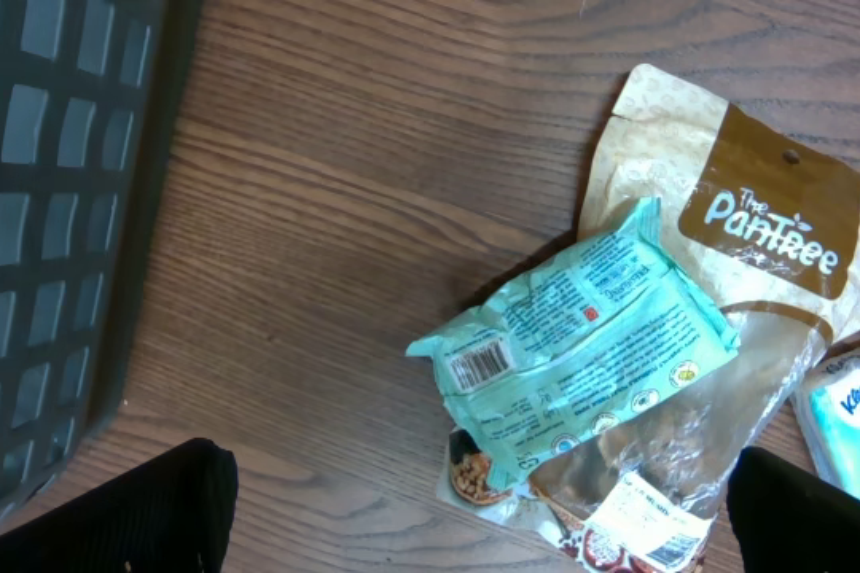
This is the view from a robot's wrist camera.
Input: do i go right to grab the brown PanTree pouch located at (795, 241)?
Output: Yes.
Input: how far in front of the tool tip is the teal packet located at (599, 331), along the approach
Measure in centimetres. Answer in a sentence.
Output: The gripper's remaining advance to be level with the teal packet located at (599, 331) is 11.4 centimetres.
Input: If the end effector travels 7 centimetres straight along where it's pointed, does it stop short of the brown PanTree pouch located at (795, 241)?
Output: Yes.
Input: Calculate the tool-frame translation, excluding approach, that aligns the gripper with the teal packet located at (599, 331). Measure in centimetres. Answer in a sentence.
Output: Aligning the claw with the teal packet located at (599, 331) in gripper coordinates takes 5.1 centimetres right and 3.8 centimetres down.
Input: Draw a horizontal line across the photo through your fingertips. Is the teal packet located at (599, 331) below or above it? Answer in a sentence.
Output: In the photo, the teal packet located at (599, 331) is above the fingertips.
